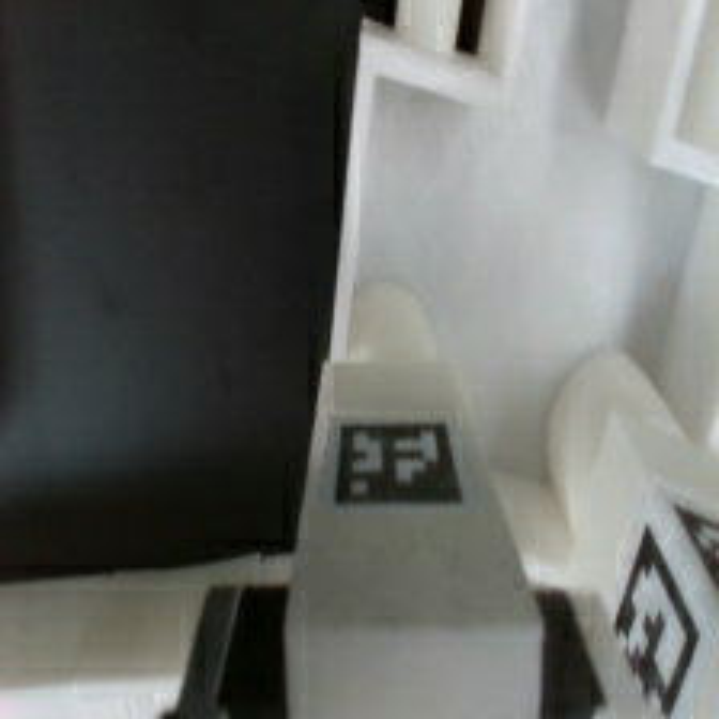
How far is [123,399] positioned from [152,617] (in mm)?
40

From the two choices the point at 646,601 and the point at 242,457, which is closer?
the point at 646,601

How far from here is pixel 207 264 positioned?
0.152m

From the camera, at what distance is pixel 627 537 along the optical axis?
11.6 cm

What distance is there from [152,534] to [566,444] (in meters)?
0.135

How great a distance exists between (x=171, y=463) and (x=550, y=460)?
0.399 ft

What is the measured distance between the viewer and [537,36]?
135 millimetres

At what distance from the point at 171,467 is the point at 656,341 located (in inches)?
6.05

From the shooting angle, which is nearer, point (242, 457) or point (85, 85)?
point (85, 85)

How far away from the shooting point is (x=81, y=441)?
0.546ft

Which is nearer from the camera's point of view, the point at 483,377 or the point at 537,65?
the point at 537,65

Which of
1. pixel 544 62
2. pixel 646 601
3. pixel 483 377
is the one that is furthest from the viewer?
pixel 483 377

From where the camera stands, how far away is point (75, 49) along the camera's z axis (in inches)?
5.47

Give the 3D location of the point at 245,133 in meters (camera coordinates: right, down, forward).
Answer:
(-0.034, -0.035, 0.143)

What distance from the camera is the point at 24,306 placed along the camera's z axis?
15.6cm

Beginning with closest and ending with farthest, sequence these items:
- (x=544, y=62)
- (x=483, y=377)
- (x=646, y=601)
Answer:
(x=646, y=601) < (x=544, y=62) < (x=483, y=377)

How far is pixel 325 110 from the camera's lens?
14.1 cm

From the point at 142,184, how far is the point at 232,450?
5.4cm

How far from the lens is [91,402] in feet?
0.535

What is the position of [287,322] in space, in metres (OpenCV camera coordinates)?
(-0.024, -0.005, 0.156)

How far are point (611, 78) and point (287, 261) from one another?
0.094 m

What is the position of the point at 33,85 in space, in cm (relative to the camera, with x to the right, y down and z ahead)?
(-9.2, -4.2, 14.1)

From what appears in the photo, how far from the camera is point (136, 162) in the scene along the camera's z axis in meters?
0.145
